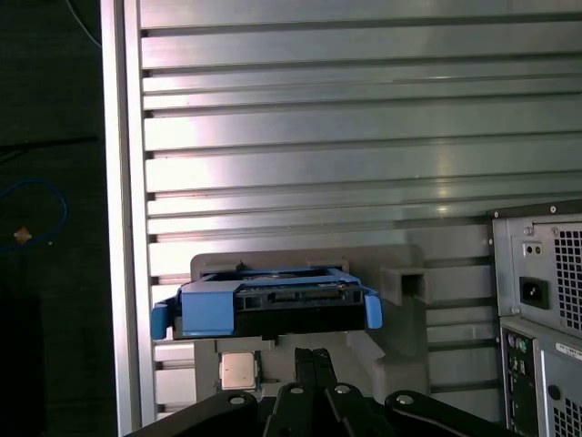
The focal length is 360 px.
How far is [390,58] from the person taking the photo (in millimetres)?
349

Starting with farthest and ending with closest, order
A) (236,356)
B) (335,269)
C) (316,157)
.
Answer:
1. (316,157)
2. (236,356)
3. (335,269)

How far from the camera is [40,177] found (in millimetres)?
1118

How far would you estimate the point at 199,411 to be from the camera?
100mm

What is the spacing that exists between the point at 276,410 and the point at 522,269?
0.307 m

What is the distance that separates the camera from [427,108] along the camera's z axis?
350 mm

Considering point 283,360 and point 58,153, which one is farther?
point 58,153

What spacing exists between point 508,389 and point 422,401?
0.285m

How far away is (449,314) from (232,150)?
0.856 ft

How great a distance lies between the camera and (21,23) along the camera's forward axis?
3.737 feet

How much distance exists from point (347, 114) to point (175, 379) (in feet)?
0.980

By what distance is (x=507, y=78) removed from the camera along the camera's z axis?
0.354 meters

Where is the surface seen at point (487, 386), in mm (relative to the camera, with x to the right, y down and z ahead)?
(189, 157, 342)

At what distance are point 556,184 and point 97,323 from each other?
119.4cm

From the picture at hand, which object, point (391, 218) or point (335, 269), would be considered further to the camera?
point (391, 218)

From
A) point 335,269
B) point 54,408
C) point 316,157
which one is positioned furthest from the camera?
point 54,408

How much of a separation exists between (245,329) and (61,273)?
3.797ft

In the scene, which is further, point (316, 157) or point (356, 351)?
point (316, 157)

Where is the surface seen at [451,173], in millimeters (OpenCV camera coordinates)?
(156, -48, 349)

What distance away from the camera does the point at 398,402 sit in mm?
106

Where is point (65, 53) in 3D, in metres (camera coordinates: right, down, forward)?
(-0.719, -0.539, 1.134)

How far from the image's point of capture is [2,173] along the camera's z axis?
1.117 metres

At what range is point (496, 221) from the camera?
1.108ft
